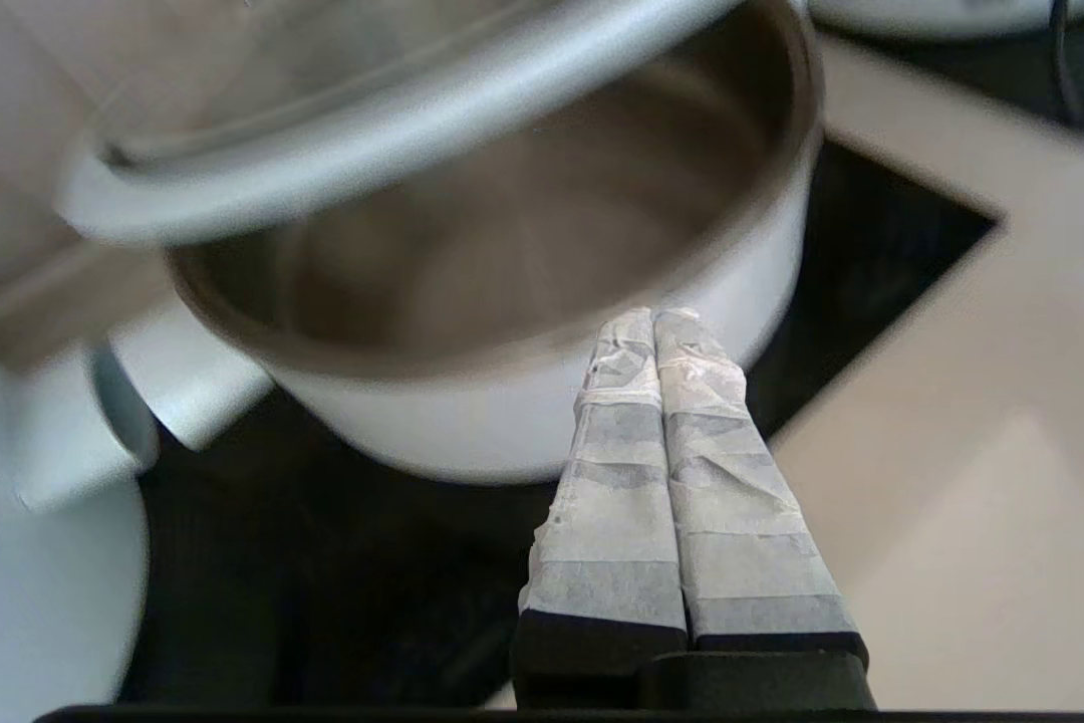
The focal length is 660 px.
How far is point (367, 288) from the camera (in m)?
0.407
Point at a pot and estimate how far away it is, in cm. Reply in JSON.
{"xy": [417, 304], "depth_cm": 40.1}
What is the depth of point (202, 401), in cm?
28.6
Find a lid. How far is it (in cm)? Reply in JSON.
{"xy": [313, 68], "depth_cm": 39.8}
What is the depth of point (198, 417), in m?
0.286
